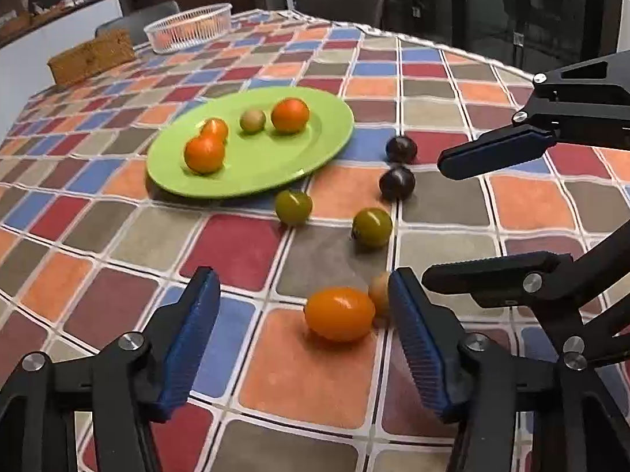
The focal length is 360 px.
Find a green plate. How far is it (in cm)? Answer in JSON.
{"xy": [267, 159], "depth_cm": 33.7}
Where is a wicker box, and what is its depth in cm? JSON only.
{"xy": [97, 56], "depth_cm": 82.2}
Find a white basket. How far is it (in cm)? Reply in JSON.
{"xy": [177, 32], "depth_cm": 82.6}
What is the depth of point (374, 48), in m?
0.605
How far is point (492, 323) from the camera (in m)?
0.173
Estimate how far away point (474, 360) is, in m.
0.068
